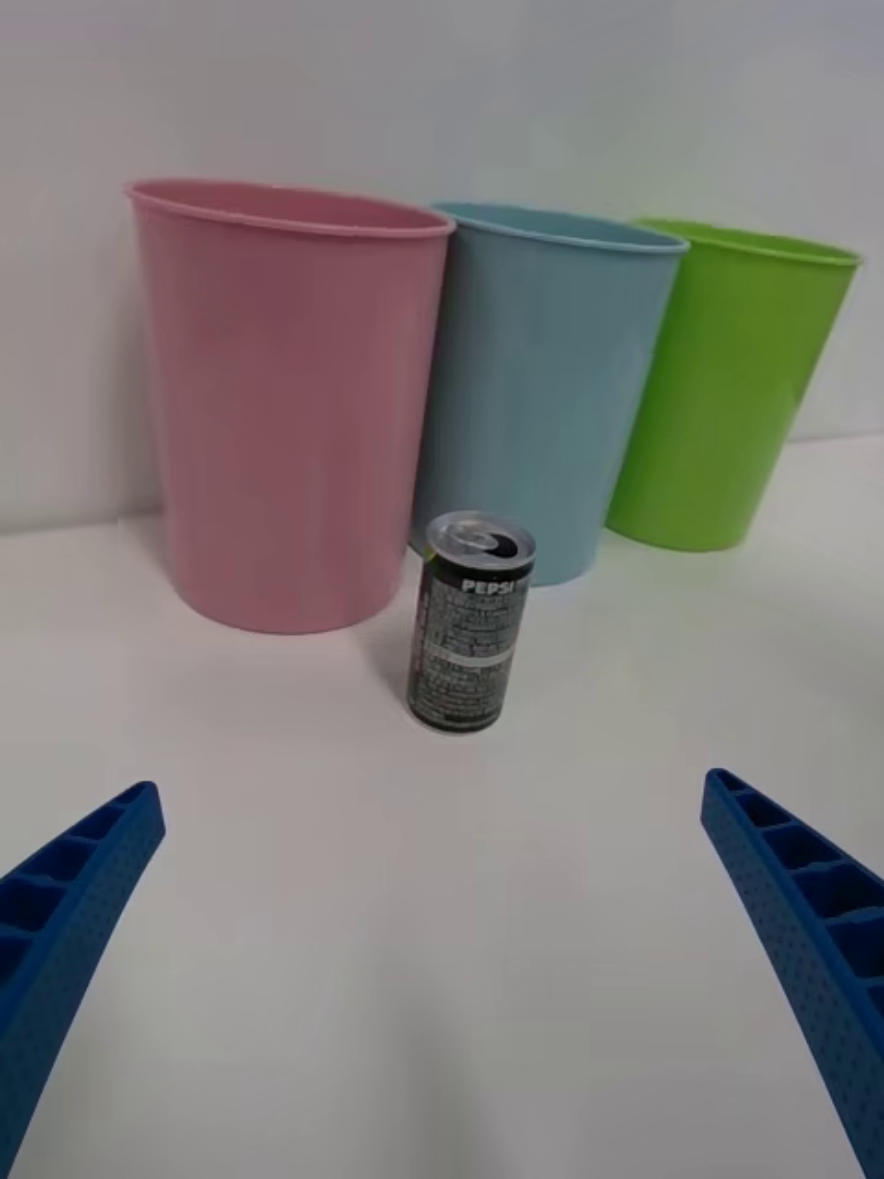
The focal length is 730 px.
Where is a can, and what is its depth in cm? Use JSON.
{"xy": [474, 621], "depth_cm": 33.5}
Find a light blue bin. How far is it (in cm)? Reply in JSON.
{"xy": [533, 380], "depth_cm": 42.5}
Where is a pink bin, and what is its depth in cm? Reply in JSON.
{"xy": [286, 395], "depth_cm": 35.2}
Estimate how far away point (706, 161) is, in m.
0.57
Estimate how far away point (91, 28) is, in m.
0.37
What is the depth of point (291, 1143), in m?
0.21
